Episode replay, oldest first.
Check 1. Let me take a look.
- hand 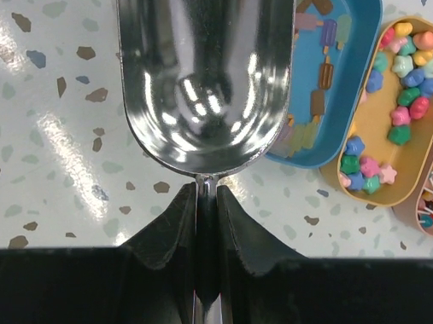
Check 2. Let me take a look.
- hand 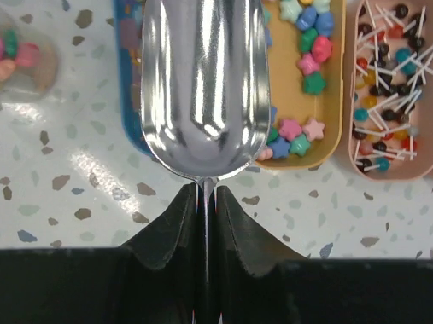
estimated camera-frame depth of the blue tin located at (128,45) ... 31.1cm
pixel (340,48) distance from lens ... 30.9cm
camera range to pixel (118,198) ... 34.4cm
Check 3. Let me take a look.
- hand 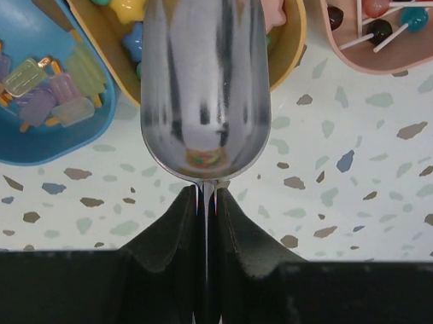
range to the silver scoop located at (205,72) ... 12.1cm
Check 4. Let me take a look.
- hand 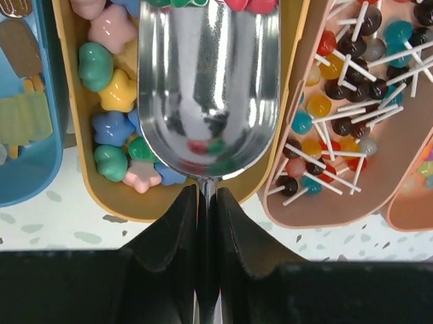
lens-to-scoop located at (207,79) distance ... 15.1cm
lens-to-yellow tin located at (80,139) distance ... 15.3cm
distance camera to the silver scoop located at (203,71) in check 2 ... 12.0cm
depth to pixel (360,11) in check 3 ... 19.3cm
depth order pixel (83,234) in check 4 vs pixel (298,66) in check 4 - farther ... Pixel (83,234) in check 4
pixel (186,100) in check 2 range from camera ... 12.1cm
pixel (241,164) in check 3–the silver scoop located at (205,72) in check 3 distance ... 3.7cm
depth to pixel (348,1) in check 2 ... 34.4cm
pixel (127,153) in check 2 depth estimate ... 33.8cm
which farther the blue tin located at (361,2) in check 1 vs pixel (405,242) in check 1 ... Pixel (405,242) in check 1
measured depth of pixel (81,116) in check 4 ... 15.4cm
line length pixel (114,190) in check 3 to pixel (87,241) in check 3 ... 7.1cm
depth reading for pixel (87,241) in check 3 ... 31.0cm
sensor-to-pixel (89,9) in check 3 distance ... 16.6cm
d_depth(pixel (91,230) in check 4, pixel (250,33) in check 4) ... 9.7cm
